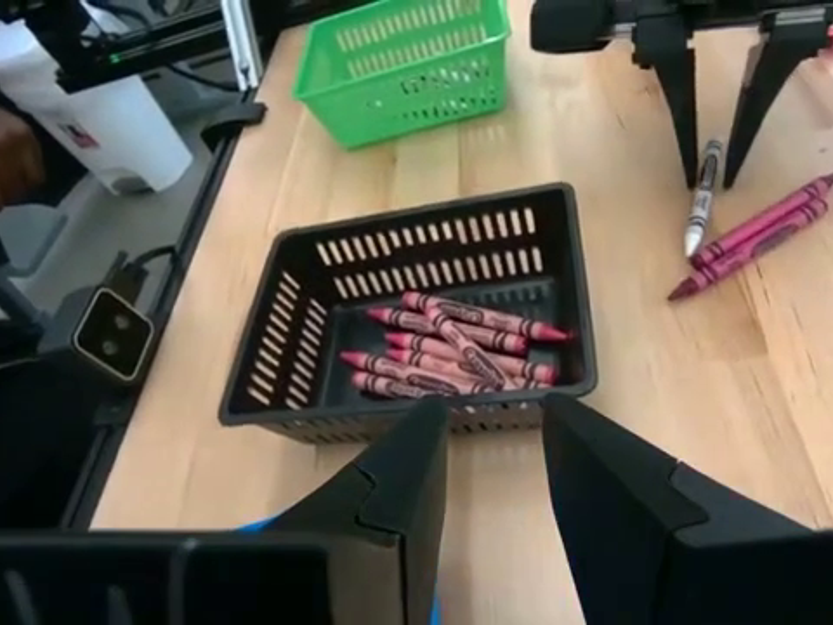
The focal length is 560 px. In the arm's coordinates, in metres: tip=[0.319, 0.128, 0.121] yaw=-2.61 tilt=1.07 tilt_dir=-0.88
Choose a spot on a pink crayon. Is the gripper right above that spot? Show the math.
Pink crayon: pixel (816, 190)
Going straight down, the gripper lands at: (573, 584)
Error right in the image: about 0.145 m
Error up in the image: about 0.170 m
Image right, in the arm's axes = (cos(yaw), sin(yaw)) = (cos(-2.61), sin(-2.61)) = (-0.862, -0.507)
Image up, in the arm's axes = (-sin(yaw), cos(yaw)) = (0.507, -0.862)
Move = error right * image right + error up * image up = 0.145 * (-0.862, -0.507) + 0.170 * (0.507, -0.862) = (-0.039, -0.220) m
New position = tip + move = (0.319, 0.128) + (-0.039, -0.220) = (0.280, -0.092) m
Distance to move = sqrt((-0.039)^2 + (-0.220)^2) = 0.223 m
Lined up (within 0.02 m)? 0.223 >= 0.02, so no
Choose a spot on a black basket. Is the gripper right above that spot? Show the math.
Black basket: pixel (483, 250)
Going straight down, the gripper lands at: (573, 584)
Error right in the image: about -0.022 m
Error up in the image: about 0.154 m
Image right, in the arm's axes = (cos(yaw), sin(yaw)) = (cos(-2.61), sin(-2.61)) = (-0.862, -0.507)
Image up, in the arm's axes = (-sin(yaw), cos(yaw)) = (0.507, -0.862)
Move = error right * image right + error up * image up = -0.022 * (-0.862, -0.507) + 0.154 * (0.507, -0.862) = (0.097, -0.122) m
New position = tip + move = (0.319, 0.128) + (0.097, -0.122) = (0.416, 0.006) m
Distance to move = sqrt(0.097^2 + (-0.122)^2) = 0.156 m
Lined up (within 0.02 m)? 0.156 >= 0.02, so no
